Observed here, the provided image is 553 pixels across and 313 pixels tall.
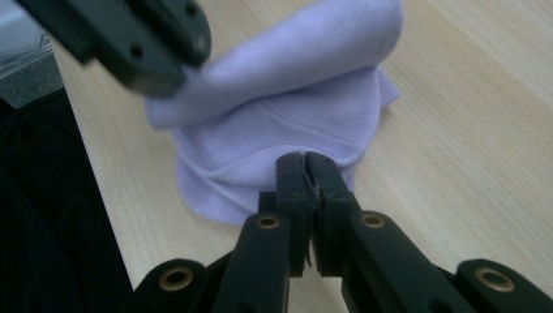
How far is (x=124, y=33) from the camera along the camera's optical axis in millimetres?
63

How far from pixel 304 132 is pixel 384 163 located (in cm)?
4.2

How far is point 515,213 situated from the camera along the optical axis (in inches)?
4.33

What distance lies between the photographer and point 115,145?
0.14m

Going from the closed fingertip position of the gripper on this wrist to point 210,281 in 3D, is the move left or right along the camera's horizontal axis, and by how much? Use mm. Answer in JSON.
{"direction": "left", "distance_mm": 21}

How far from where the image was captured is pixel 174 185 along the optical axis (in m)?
0.13

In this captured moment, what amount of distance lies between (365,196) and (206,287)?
83mm

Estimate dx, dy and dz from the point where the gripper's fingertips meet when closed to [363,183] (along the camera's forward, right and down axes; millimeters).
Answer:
(7, 28, 5)

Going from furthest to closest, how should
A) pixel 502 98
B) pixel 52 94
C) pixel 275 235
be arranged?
pixel 52 94 > pixel 502 98 > pixel 275 235

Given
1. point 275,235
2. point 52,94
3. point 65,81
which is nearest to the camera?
point 275,235

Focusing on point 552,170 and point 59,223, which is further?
point 59,223

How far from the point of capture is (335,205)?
6.8 centimetres

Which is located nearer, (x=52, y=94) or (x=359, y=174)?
(x=359, y=174)

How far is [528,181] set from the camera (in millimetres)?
114

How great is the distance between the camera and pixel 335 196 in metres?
0.07

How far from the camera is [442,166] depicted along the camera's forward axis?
0.390 feet

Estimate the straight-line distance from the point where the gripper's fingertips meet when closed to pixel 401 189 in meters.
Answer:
0.04

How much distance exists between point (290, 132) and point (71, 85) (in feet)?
0.42

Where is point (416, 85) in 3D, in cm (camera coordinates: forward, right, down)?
(13.4, 6.7, -3.4)

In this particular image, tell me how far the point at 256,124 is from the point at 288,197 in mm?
45

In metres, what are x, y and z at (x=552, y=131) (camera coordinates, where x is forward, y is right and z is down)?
(0.120, 0.118, -0.011)

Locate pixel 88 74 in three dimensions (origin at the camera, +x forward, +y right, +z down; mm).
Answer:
(154, -103, -44)

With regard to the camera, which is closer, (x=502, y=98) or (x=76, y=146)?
(x=502, y=98)

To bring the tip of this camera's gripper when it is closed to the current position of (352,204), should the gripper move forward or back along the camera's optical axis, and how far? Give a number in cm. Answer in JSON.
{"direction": "back", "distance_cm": 4.4}

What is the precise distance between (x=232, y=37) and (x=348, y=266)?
0.437 feet

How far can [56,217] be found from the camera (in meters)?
0.22

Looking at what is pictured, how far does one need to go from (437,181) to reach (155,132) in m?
0.13
